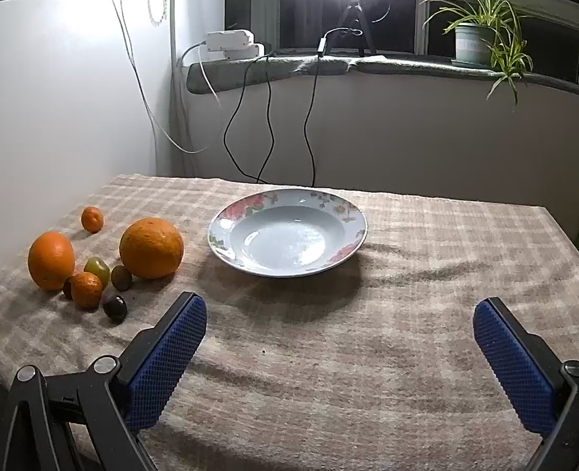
depth at the surface at (576, 351): 19.2 centimeters
more remote of the surface at (404, 155) and the surface at (65, 243): the surface at (404, 155)
Distance (the surface at (404, 155), the surface at (429, 342)): 56.5 centimeters
proximity winner the surface at (308, 388) vs the surface at (110, 306): the surface at (308, 388)
